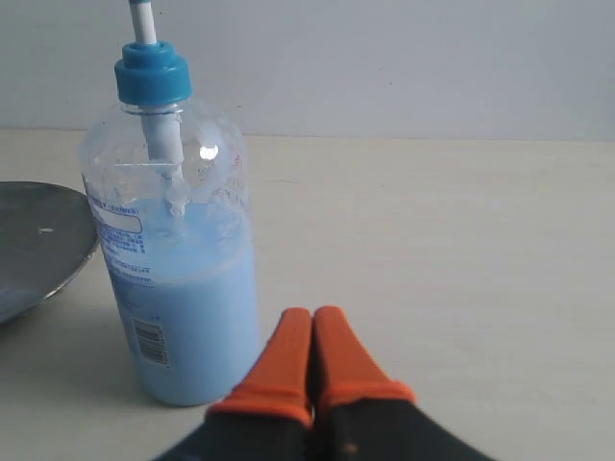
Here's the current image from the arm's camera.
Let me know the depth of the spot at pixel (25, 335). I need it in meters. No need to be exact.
0.37

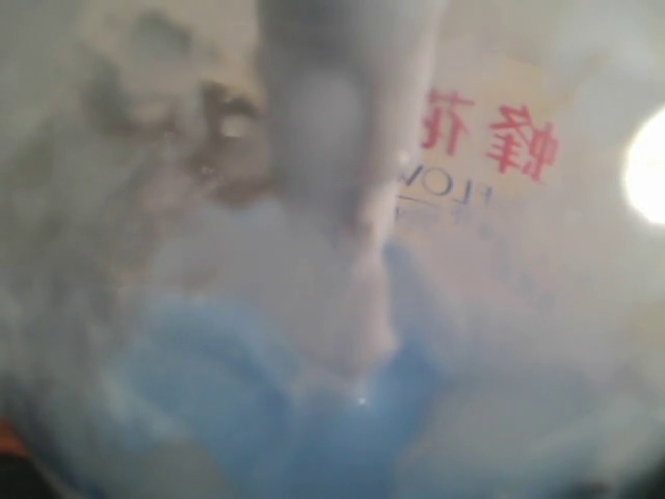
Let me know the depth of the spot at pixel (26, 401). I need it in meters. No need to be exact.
0.18

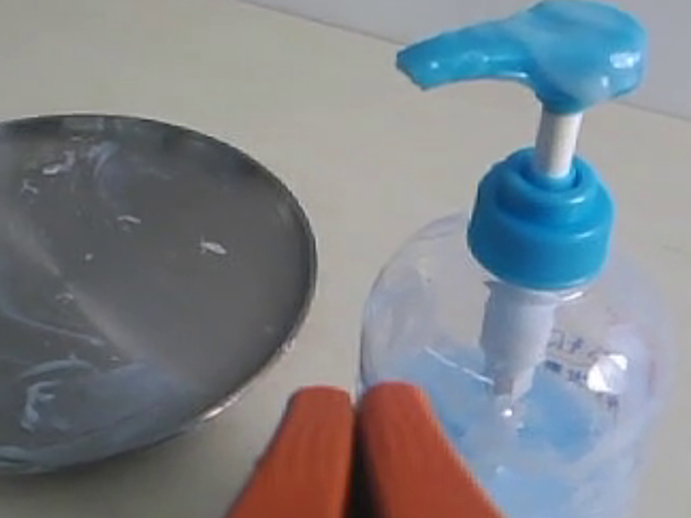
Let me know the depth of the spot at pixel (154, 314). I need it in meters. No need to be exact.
0.53

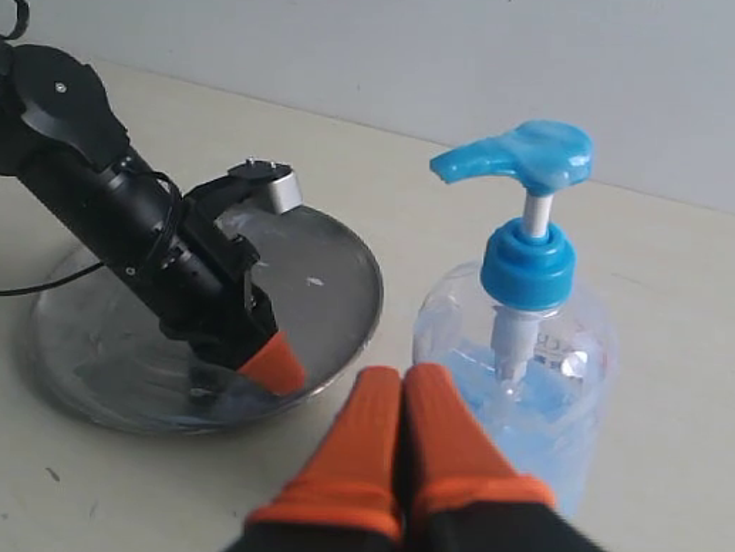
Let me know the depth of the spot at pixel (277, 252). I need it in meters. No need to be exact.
0.61

